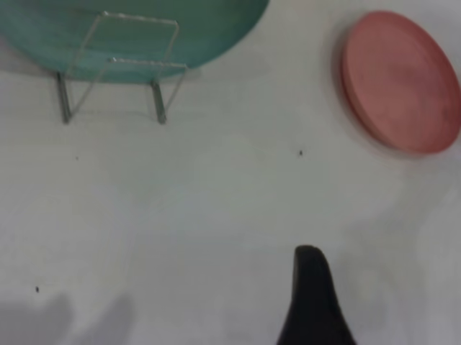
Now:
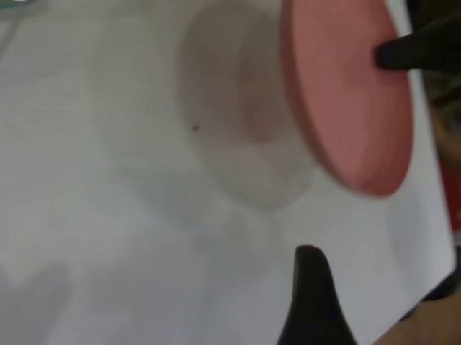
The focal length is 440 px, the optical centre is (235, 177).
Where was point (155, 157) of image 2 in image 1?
[242, 211]
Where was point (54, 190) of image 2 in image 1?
[185, 225]
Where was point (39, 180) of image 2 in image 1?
[178, 218]
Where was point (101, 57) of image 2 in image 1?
[214, 153]
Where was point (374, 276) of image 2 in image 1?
[426, 327]
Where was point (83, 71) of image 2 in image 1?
[204, 160]
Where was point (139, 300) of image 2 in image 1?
[229, 300]
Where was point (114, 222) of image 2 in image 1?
[216, 248]
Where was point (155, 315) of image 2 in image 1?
[240, 312]
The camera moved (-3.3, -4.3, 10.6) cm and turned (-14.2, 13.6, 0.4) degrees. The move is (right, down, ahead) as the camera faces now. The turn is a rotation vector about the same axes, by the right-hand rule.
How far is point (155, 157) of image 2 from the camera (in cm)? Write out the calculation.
Same point in image 1: (242, 211)
Lens distortion: small
With the camera's turn undone = (242, 211) rotated by (14.2, -13.6, -0.4) degrees = (135, 100)
Shift in y = 100 − 157 = -57 px
Pixels from centre = 100 − 177 = -77 px
Depth = (focal length × move down − pixels from centre × move ahead) / shift = (440 × (-4.3) − (-77) × 10.6) / (-57) = (-1892 − (-816.2)) / (-57) = -1075.8 / (-57) = 18.9 cm
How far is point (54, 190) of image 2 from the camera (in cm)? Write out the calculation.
Same point in image 1: (185, 225)
Lens distortion: small
With the camera's turn undone = (185, 225) rotated by (14.2, -13.6, -0.4) degrees = (73, 115)
Shift in y = 115 − 190 = -75 px
Pixels from centre = 115 − 177 = -62 px
Depth = (focal length × move down − pixels from centre × move ahead) / shift = (440 × (-4.3) − (-62) × 10.6) / (-75) = (-1892 − (-657.2)) / (-75) = -1234.8 / (-75) = 16.5 cm
